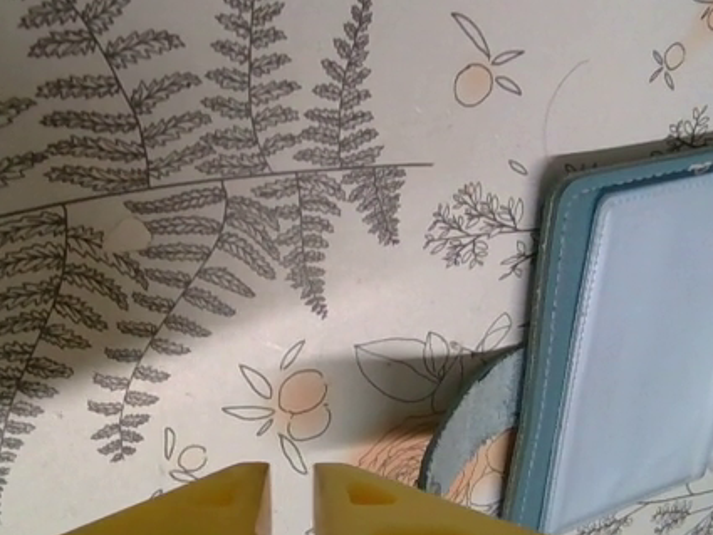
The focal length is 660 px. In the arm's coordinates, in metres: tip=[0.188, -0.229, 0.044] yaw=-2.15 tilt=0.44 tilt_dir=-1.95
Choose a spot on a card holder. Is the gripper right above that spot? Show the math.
Card holder: pixel (668, 356)
Going straight down, the gripper lands at: (219, 383)
Gap right in the image ≈ 0.111 m
Gap up in the image ≈ -0.017 m, after correcting for the viewing angle (in raw pixels, the point is above the landing spot)
Image right, in the arm's axes = (cos(yaw), sin(yaw)) = (cos(-2.15), sin(-2.15)) = (-0.547, -0.837)
Image up, in the arm's axes = (-sin(yaw), cos(yaw)) = (0.837, -0.547)
Move = gap right · image right + gap up · image up = 0.111 · (-0.547, -0.837) + (-0.017) · (0.837, -0.547) = (-0.075, -0.084) m
Goal = tip + move = (0.188, -0.229) + (-0.075, -0.084) = (0.113, -0.313) m
Length of the move = √((-0.075)² + (-0.084)²) = 0.113 m
Lined up (within 0.02 m)? 0.113 ≥ 0.02, so no
